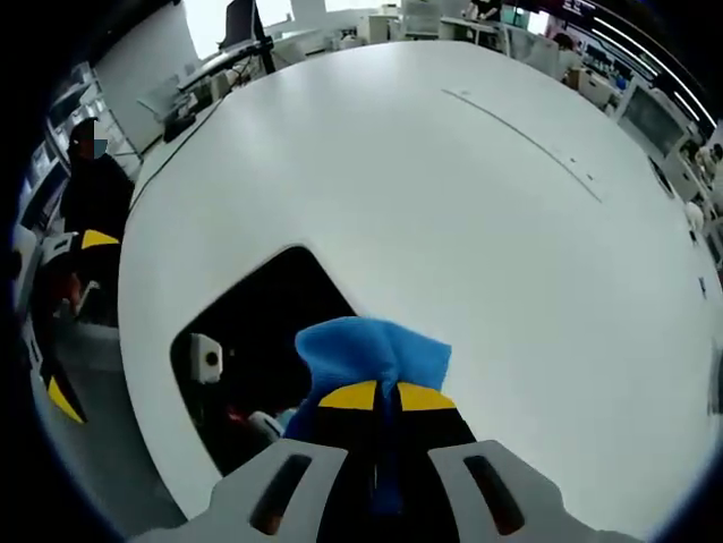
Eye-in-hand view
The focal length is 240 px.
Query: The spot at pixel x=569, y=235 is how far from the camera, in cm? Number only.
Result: 16.1
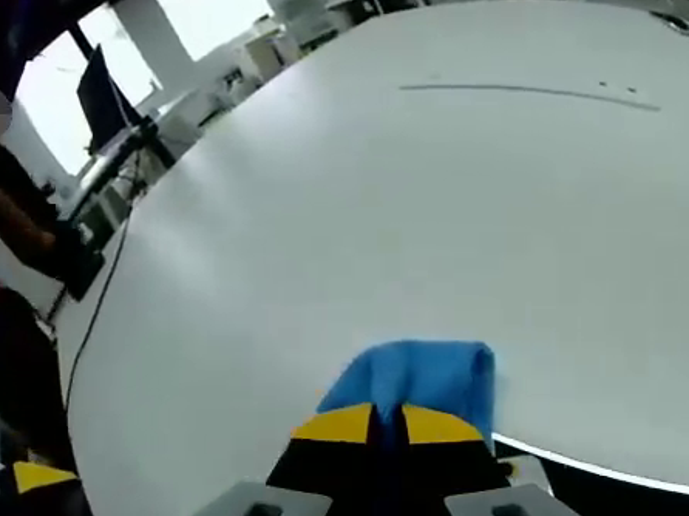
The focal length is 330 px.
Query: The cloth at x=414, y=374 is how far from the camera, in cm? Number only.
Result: 11.8
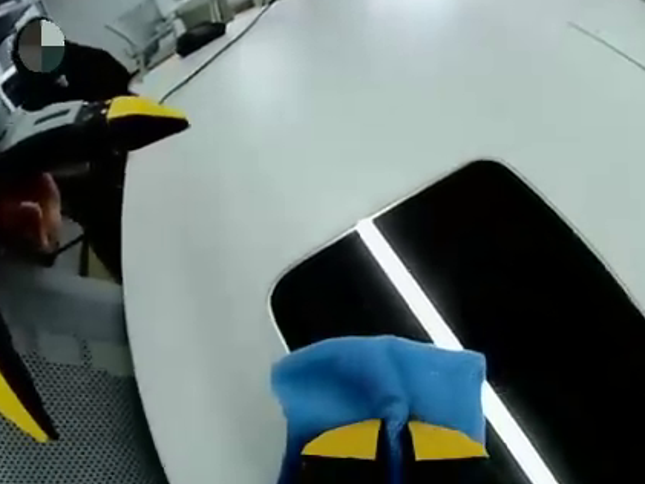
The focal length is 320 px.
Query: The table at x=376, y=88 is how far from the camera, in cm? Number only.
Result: 25.2
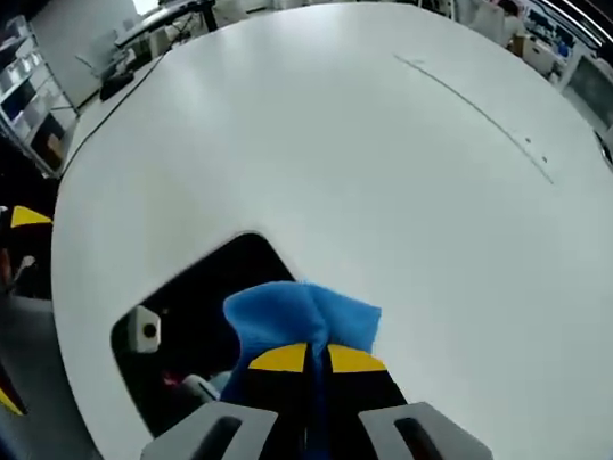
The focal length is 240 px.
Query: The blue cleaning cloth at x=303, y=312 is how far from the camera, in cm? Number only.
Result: 12.3
